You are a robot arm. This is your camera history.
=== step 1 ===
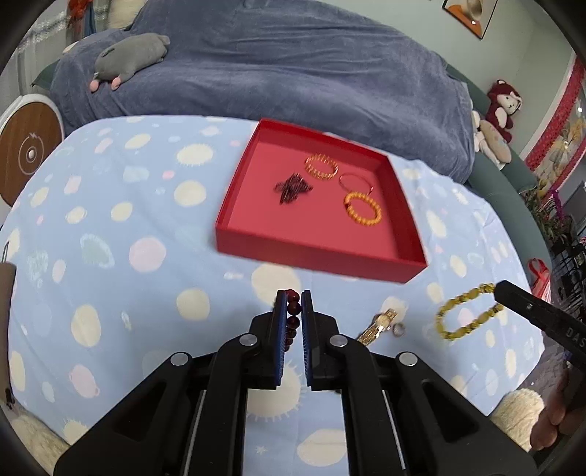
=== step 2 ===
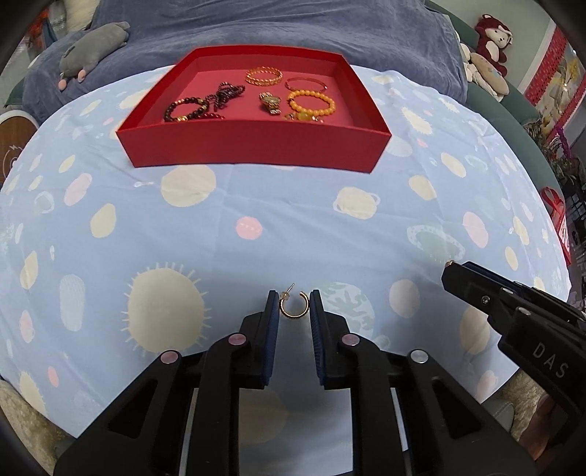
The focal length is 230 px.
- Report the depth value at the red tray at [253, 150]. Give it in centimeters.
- 17.7 cm
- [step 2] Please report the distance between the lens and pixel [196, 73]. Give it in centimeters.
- 27.4 cm
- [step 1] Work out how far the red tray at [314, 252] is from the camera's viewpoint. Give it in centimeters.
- 22.2 cm
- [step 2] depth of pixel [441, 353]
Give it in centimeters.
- 13.2 cm
